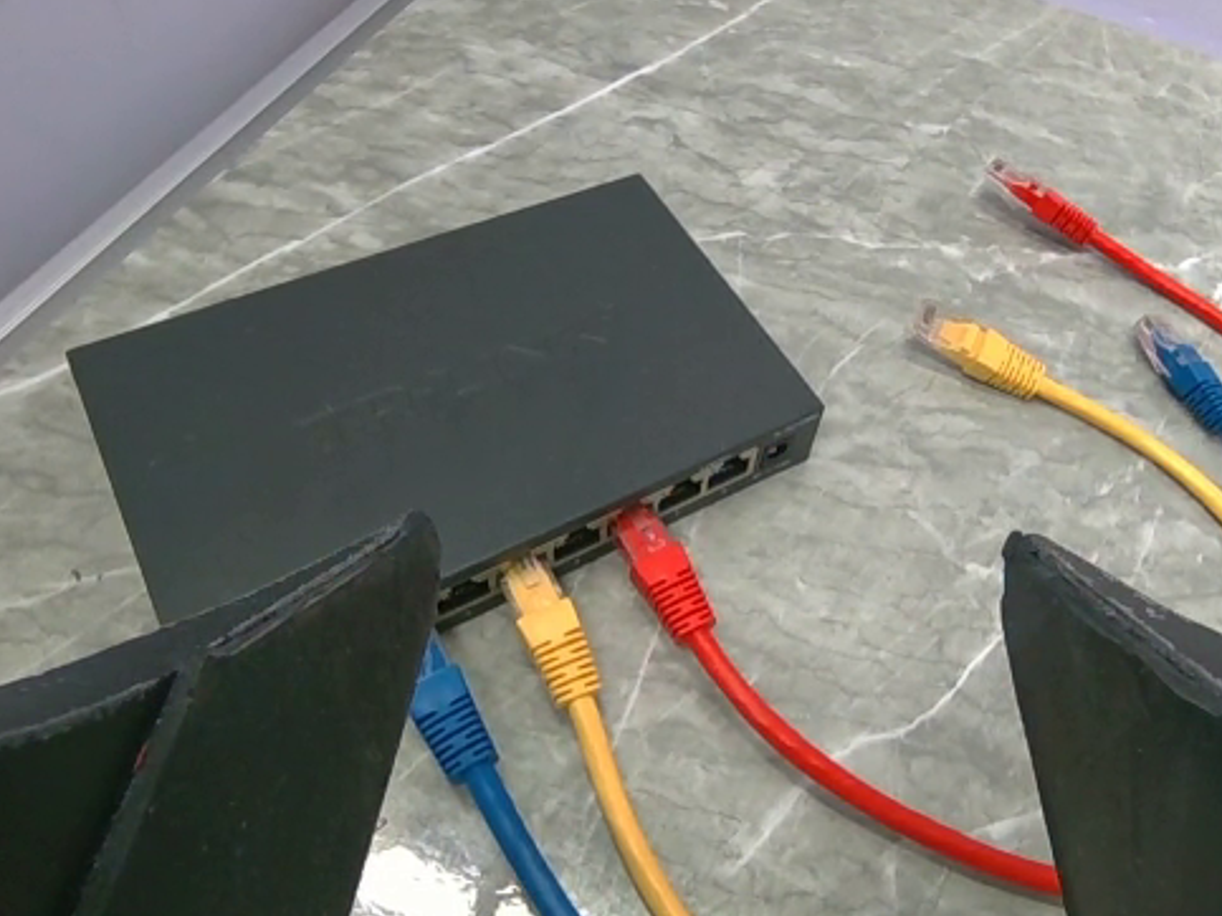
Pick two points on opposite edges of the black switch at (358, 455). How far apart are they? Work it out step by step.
True size ≈ 15.8 cm
Edge pixels: (127, 528), (762, 329)
Apparent size = √((762 - 127)² + (528 - 329)²) = 665 px
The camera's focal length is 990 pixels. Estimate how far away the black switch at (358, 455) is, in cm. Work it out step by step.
Depth = focal length · true size / apparent size = 990 · 15.8 / 665 = 23.5 cm
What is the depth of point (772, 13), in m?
0.408
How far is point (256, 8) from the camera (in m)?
0.368
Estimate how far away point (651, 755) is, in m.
0.226
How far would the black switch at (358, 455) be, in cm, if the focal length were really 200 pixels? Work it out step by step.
Depth = focal length · true size / apparent size = 200 · 15.8 / 665 = 4.8 cm
